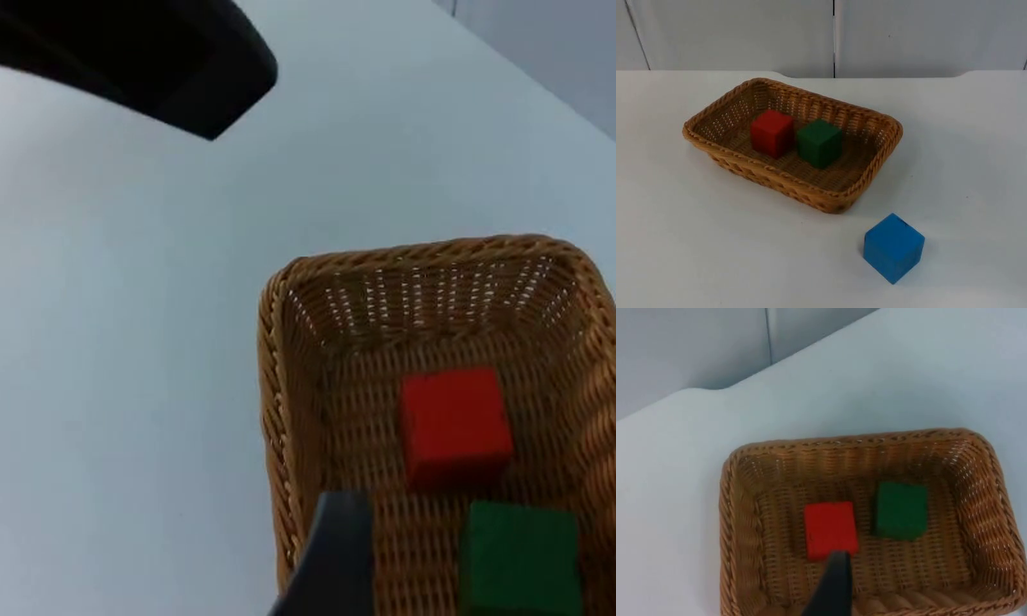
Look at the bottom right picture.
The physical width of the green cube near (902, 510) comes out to 5.2 cm.
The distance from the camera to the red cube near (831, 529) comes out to 38.6 cm.
